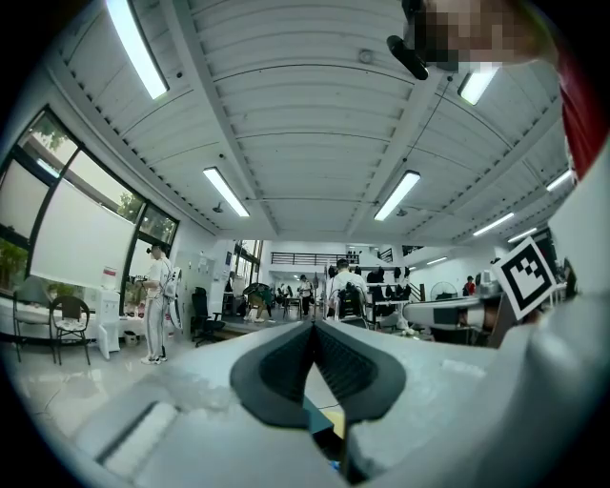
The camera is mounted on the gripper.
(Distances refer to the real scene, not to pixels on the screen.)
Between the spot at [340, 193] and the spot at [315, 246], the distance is 9 feet.
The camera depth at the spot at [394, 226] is 11 feet.
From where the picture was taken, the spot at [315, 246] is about 16 feet away.
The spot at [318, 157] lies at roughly 5 feet from the camera.
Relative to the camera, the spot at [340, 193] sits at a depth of 8 feet.
